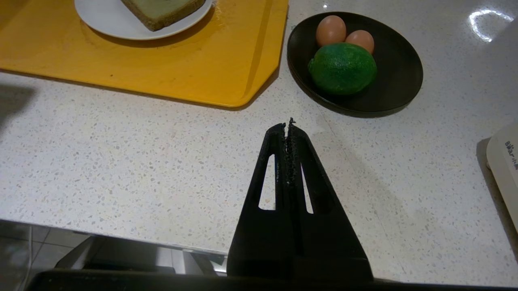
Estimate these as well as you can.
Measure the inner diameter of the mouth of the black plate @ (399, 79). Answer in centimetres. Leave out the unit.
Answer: 17.9
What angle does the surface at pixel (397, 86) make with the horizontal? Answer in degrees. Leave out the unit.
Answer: 16
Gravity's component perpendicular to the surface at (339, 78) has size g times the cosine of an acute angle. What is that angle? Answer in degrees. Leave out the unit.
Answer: 68
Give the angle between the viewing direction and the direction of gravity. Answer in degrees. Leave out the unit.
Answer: 26
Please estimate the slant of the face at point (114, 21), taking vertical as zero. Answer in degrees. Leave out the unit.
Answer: 83
